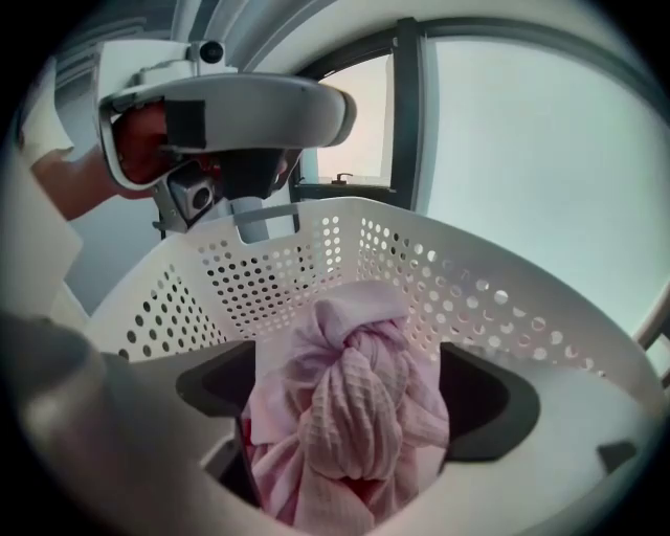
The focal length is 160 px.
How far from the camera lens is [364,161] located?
0.797m

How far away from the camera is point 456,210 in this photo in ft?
2.035

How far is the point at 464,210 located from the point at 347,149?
29.22 inches

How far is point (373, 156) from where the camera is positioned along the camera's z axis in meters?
0.748

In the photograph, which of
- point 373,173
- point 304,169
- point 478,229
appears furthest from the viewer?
point 304,169

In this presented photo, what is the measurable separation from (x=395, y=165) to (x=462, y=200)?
1.152 feet

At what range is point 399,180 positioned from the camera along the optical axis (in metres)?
0.653

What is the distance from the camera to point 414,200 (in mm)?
657

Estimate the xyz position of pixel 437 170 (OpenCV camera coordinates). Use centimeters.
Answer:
(47.1, -45.5, 60.2)

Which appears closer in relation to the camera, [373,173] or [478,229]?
[478,229]

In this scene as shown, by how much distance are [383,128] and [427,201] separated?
0.438 meters

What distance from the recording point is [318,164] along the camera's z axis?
1.041 meters

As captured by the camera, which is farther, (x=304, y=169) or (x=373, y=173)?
(x=304, y=169)

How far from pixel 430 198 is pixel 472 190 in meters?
0.202

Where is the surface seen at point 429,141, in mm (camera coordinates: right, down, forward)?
(415, -559, 536)

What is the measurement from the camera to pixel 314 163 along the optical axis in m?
1.059

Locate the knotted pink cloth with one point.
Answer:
(351, 419)

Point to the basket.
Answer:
[315, 262]

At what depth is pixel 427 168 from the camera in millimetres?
599
